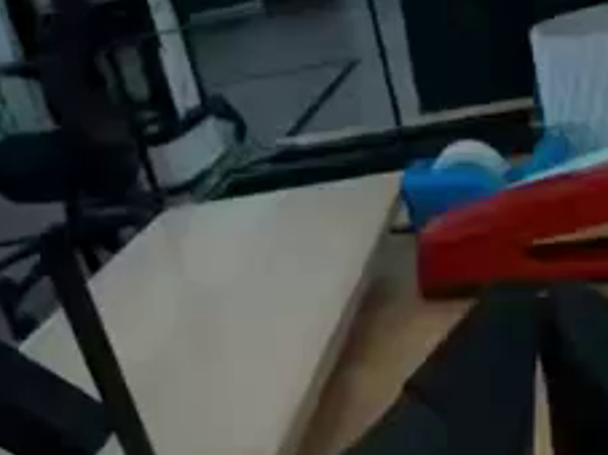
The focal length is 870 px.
Question: Which one is deeper in the image, pixel (603, 204) or pixel (526, 386)? Tell me briefly.
Answer: Pixel (603, 204) sits farther back.

Question: Could you estimate how far pixel (427, 394) is from the camera? Tell me briefly.
Answer: Estimated at 73 mm.

Question: what's the real distance pixel (526, 386) to pixel (202, 226)
Tell me briefly.
Answer: 534 mm

Question: What depth would a depth sensor at the camera report for pixel (330, 357)? Tell me briefly.
Answer: Looks like 414 mm.

